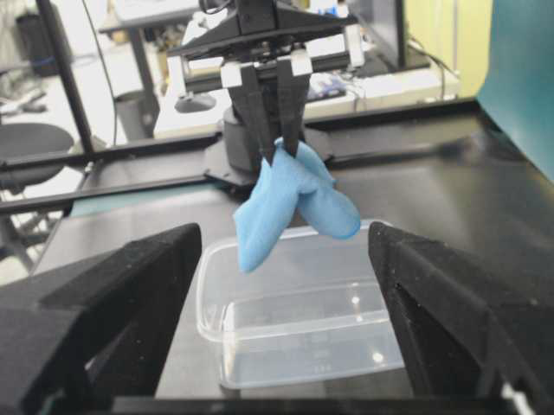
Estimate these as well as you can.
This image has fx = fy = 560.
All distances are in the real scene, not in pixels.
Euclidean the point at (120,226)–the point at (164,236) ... 615 millimetres
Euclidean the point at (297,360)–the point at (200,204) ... 344 millimetres
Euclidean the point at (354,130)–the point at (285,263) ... 385 millimetres
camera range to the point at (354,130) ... 886 millimetres
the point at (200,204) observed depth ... 752 millimetres
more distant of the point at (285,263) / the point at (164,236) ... the point at (285,263)
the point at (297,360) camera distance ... 456 millimetres
